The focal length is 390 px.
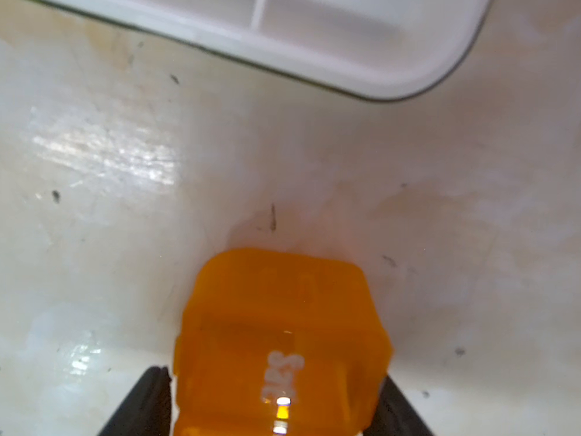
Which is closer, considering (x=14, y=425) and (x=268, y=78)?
(x=268, y=78)

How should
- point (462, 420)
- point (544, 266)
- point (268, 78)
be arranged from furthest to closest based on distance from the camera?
point (462, 420), point (544, 266), point (268, 78)

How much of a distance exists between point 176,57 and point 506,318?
9.8 cm

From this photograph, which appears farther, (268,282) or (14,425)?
(14,425)

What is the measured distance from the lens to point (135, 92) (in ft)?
0.257

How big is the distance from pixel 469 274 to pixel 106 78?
0.304 ft

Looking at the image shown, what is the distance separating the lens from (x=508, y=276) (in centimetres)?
10.0

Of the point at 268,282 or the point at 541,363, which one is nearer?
the point at 268,282

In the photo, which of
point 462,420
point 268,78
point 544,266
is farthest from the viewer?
point 462,420

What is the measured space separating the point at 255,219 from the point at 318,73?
0.039 metres

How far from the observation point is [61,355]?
109 mm

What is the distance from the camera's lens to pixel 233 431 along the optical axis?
0.083m

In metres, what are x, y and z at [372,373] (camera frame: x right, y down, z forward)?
(0.016, 0.028, 0.082)

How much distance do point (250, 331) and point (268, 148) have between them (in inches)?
1.37

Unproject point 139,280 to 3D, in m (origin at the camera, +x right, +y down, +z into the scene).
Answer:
(-0.038, 0.014, 0.099)

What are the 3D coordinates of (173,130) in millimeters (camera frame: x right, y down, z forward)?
(-26, -18, 82)

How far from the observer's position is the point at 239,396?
8.2cm

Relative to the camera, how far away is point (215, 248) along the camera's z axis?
0.313 ft

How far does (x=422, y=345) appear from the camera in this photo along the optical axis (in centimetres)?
10.9

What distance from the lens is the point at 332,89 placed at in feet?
0.258

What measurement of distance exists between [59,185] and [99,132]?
16 millimetres

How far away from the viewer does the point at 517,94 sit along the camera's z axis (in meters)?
0.081

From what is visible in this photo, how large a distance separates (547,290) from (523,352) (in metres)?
0.018
